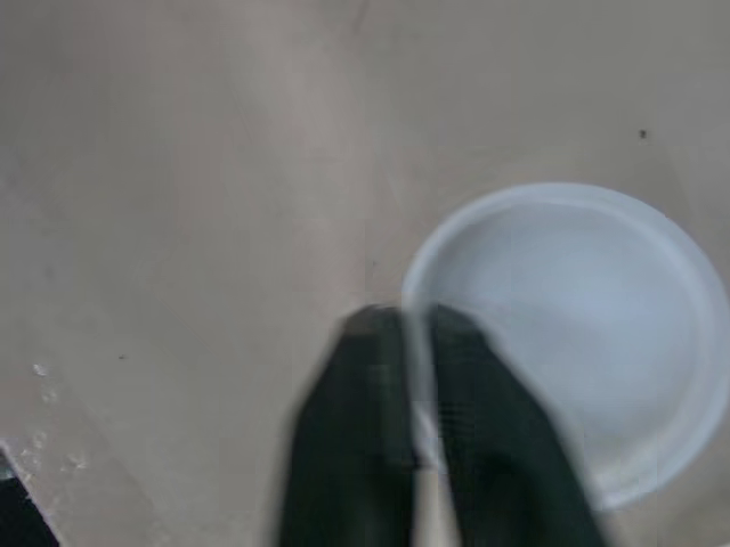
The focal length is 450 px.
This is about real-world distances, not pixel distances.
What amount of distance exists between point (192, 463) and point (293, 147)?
91mm

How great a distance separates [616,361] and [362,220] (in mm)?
66

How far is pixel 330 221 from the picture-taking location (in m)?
0.116

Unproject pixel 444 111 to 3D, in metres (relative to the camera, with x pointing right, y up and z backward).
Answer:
(0.019, 0.041, -0.111)

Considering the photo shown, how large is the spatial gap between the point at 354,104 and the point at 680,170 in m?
0.079

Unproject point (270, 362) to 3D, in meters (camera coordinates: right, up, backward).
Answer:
(-0.026, -0.023, -0.119)

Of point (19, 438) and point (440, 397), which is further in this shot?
point (19, 438)

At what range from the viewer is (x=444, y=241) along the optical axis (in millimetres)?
107

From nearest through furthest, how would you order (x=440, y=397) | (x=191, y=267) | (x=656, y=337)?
(x=440, y=397) < (x=656, y=337) < (x=191, y=267)

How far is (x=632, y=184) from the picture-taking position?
0.336 feet

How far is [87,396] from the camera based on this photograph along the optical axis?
0.127 meters

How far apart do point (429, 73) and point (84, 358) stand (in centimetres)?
12.2

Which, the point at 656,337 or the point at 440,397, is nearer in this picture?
the point at 440,397

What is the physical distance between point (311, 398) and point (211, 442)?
0.069m

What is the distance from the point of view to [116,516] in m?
0.129

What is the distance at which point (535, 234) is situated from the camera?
98 mm

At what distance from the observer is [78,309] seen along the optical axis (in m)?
0.125

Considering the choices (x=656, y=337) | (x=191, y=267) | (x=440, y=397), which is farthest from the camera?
(x=191, y=267)

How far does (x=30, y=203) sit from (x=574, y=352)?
14.7 centimetres

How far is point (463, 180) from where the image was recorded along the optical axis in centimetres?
10.9

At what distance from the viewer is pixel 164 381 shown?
4.85 inches

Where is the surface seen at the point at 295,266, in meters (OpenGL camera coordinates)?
(-0.019, 0.003, -0.117)

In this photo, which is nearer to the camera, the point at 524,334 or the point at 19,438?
the point at 524,334
